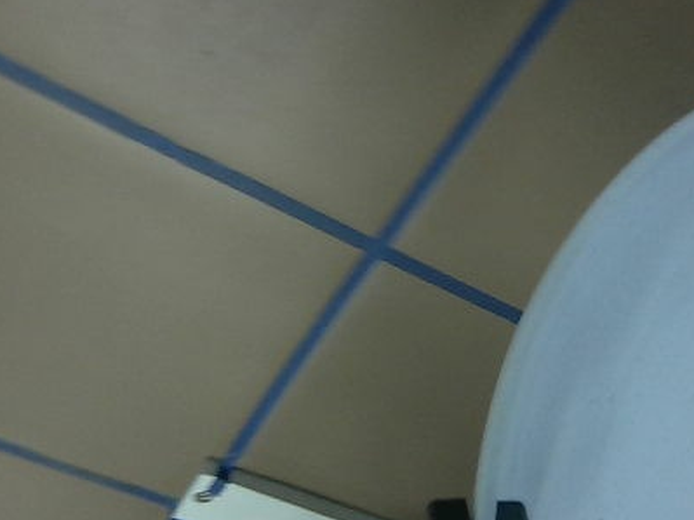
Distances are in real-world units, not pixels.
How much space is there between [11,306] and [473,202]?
0.872ft

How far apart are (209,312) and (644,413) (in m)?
0.321

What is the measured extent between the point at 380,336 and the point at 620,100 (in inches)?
7.56

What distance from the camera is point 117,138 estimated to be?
416 millimetres

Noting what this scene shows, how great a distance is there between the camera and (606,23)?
0.381 meters

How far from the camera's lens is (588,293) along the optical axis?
176 mm

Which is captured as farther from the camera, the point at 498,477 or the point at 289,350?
the point at 289,350

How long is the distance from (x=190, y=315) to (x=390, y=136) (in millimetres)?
159

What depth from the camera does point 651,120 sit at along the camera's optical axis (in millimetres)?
407

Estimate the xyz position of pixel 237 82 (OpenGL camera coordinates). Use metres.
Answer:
(-0.053, 0.087, -0.400)

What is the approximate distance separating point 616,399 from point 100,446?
41.4 centimetres

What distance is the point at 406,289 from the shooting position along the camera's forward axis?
0.464 m

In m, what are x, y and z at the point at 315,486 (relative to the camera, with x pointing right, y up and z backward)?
(-0.021, -0.152, -0.547)

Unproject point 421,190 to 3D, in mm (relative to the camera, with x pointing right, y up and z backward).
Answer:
(40, 37, -430)

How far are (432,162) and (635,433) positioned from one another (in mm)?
251

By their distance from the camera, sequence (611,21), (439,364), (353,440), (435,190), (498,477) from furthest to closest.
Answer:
(353,440) > (439,364) > (435,190) > (611,21) > (498,477)

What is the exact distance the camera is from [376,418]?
51.6cm

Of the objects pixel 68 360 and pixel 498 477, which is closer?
pixel 498 477

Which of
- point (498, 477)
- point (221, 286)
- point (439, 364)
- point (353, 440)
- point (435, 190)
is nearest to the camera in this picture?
point (498, 477)

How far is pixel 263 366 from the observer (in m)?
0.493

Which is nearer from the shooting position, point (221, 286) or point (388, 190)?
point (388, 190)

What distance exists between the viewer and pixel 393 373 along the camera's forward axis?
1.629 ft

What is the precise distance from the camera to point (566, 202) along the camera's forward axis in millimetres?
434
